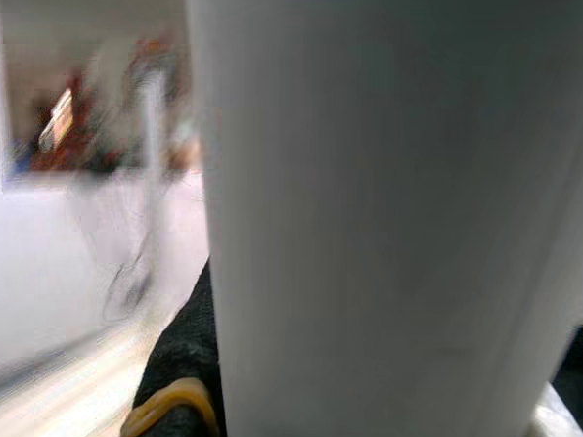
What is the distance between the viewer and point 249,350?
0.209 ft

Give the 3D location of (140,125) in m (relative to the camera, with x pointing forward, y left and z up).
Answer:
(0.606, 0.235, 0.145)

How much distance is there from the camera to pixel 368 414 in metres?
0.062

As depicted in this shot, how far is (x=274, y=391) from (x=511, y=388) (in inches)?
1.45

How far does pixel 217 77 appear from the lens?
0.053 metres

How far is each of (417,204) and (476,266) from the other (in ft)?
0.039

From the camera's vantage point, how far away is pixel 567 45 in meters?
0.044

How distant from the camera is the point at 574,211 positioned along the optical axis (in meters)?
0.052

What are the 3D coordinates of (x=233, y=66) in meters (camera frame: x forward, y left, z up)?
(0.051, 0.008, 0.020)

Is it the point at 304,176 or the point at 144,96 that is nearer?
the point at 304,176

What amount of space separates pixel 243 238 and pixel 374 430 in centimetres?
3.7

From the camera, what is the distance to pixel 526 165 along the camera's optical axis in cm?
4.8

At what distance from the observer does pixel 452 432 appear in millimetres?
63

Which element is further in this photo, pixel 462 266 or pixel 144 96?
pixel 144 96

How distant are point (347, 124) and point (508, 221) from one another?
0.077 ft

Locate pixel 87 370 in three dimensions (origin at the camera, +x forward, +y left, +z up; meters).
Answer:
(0.531, 0.276, -0.205)

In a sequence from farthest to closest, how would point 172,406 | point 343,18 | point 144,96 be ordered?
1. point 144,96
2. point 172,406
3. point 343,18

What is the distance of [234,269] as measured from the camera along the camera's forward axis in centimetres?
6.1

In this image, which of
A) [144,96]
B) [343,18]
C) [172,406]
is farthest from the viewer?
[144,96]

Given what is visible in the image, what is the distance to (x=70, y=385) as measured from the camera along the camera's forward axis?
0.500 m

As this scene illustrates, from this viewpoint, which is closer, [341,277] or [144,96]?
[341,277]
